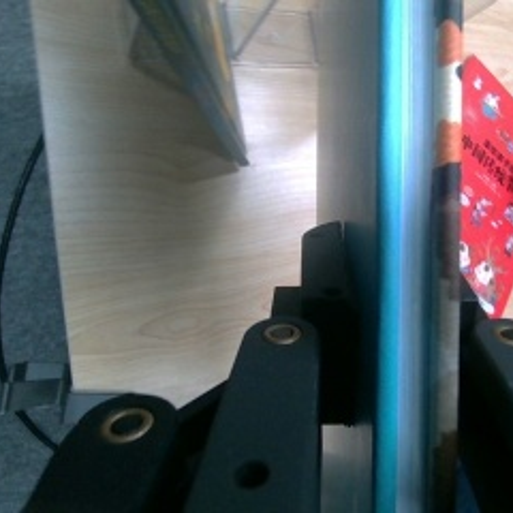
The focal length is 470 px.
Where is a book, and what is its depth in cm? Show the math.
Pixel: (501, 208)
Edge pixels: (508, 302), (512, 95)
Apparent size = sqrt((512 - 508)^2 + (302 - 95)^2) = 207 px
Actual size: about 23.4 cm
Distance = focal length * actual size / apparent size = 470 * 23.4 / 207 = 53.1 cm
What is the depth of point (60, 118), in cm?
32.1
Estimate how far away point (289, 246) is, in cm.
40.0
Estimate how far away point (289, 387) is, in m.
0.06
